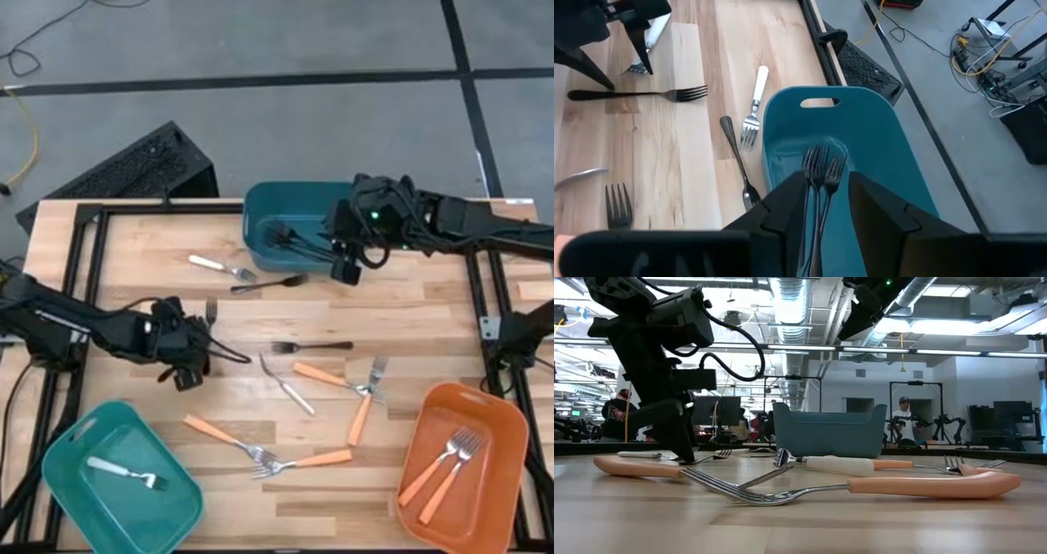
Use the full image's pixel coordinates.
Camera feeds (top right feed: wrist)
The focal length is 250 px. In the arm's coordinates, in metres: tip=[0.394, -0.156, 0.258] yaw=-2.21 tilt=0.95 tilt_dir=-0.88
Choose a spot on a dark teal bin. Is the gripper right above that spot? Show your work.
Dark teal bin: at (892, 154)
Spot straight below the gripper: (747, 253)
Gap right in the picture ≈ 0.171 m
Gap up in the picture ≈ 0.125 m
Picture right, in the arm's axes = (cos(yaw), sin(yaw)) = (cos(-2.21), sin(-2.21)) = (-0.597, -0.803)
Picture up, in the arm's axes = (-sin(yaw), cos(yaw)) = (0.803, -0.597)
Move = gap right * picture right + gap up * picture up = 0.171 * (-0.597, -0.803) + 0.125 * (0.803, -0.597) = (-0.002, -0.212) m
Goal = tip + move = (0.394, -0.156) + (-0.002, -0.212) = (0.392, -0.368) m
Length of the move = sqrt((-0.002)^2 + (-0.212)^2) = 0.212 m
Lined up (within 0.02 m)? 0.212 >= 0.02, so no
